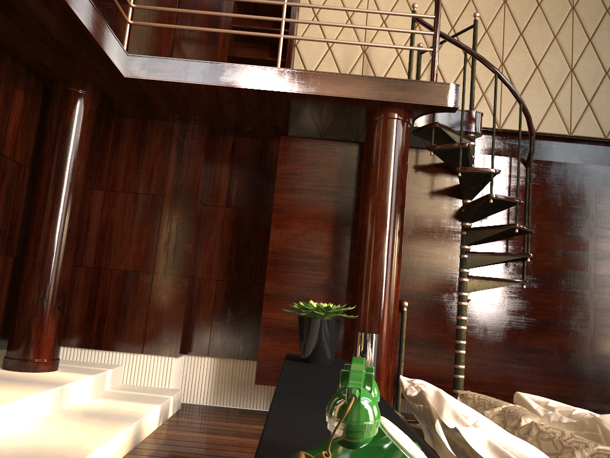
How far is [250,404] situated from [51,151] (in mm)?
2374

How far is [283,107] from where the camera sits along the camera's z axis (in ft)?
12.2

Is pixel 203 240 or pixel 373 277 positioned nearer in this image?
pixel 373 277

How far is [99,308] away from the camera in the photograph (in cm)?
402

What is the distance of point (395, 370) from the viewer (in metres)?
3.67

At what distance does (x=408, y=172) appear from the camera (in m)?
3.87

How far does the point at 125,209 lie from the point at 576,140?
3.83m

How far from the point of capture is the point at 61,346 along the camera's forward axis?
3999 millimetres

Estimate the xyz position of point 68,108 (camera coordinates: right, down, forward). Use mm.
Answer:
(-1577, -805, 3527)

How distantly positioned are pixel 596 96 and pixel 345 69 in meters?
2.18

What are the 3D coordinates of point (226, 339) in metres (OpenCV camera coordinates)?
(-0.63, 0.89, 4.23)

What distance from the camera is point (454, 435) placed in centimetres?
107

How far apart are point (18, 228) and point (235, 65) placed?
1.82 meters

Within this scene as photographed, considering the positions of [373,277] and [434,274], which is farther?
[434,274]

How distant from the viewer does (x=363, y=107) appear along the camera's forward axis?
141 inches

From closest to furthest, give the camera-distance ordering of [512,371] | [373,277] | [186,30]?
[373,277] < [512,371] < [186,30]

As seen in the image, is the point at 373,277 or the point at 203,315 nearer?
the point at 373,277

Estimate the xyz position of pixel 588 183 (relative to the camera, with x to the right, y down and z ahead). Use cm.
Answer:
(208, -33, 387)

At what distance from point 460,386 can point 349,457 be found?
3.38 metres

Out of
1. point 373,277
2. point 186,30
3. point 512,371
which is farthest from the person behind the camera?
point 186,30

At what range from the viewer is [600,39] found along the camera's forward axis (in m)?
4.63

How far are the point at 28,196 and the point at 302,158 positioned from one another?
6.30 feet

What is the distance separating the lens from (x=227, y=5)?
4374mm
